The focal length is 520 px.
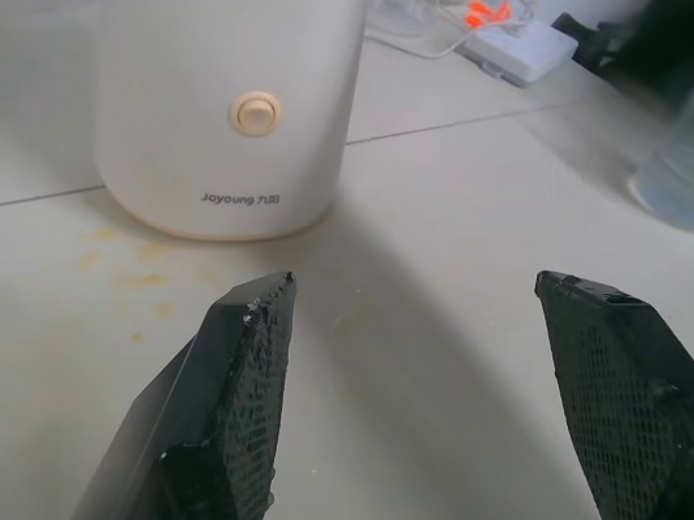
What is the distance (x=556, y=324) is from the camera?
0.094m

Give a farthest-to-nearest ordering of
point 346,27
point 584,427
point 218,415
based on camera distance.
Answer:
point 346,27 → point 584,427 → point 218,415

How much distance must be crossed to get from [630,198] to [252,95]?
36.5 cm

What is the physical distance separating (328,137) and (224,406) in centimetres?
21.2

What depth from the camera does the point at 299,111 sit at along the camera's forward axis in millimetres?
233

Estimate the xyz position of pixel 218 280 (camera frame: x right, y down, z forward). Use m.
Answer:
(-0.061, 0.010, 0.248)

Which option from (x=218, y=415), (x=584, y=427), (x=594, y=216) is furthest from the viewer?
(x=594, y=216)

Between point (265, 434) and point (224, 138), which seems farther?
point (224, 138)

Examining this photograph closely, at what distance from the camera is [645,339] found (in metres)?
0.069

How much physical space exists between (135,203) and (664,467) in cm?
24.7

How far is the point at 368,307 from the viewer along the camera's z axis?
0.259m

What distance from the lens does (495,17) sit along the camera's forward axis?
0.648 m

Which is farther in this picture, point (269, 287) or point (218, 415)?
point (269, 287)

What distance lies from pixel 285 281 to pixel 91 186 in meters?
0.222

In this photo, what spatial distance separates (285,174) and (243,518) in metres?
0.201

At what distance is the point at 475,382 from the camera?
238 millimetres

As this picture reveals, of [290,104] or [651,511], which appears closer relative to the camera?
[651,511]

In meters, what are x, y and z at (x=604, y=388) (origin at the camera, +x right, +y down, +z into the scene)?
(0.038, 0.019, 0.074)

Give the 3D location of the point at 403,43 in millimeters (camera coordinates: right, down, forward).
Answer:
(59, -227, 528)

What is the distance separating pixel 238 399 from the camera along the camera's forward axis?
0.066 metres

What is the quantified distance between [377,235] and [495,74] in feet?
1.100

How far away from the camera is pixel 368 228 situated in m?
0.304

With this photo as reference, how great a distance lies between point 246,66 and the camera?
21.0 centimetres
